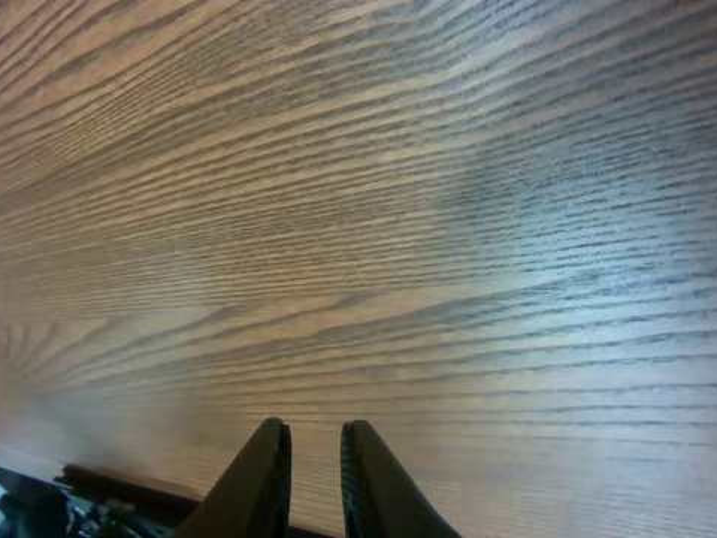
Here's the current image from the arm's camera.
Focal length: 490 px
Guess how far the spot at pixel (x=459, y=21) is from the lens. Reply in plain English. Answer: Along the camera's viewing axis, the spot at pixel (x=459, y=21) is 12.6 cm out.
Checking: how far is the spot at pixel (x=492, y=432) from the spot at pixel (x=450, y=326)? Reply in plain English. Answer: The actual distance between the spot at pixel (x=492, y=432) and the spot at pixel (x=450, y=326) is close to 5.9 cm.
Please report the distance between the lens and the spot at pixel (x=220, y=295). Reply in plain English. Answer: The distance between the lens and the spot at pixel (x=220, y=295) is 23.1 cm.
The spot at pixel (x=492, y=432) is how far from the camera? Reply in plain English. Answer: The distance from the camera to the spot at pixel (x=492, y=432) is 21.3 cm.
Need the camera-distance difference: the spot at pixel (x=163, y=344) minus the spot at pixel (x=607, y=467). Reply in plain English. Answer: Relative to the spot at pixel (x=607, y=467), the spot at pixel (x=163, y=344) is further back by 8.1 cm.
Which of the spot at pixel (x=450, y=326) and the spot at pixel (x=386, y=147) is the camera farther from? Reply in plain English. Answer: In terms of distance to the camera, between the spot at pixel (x=450, y=326) and the spot at pixel (x=386, y=147) the larger belongs to the spot at pixel (x=450, y=326).
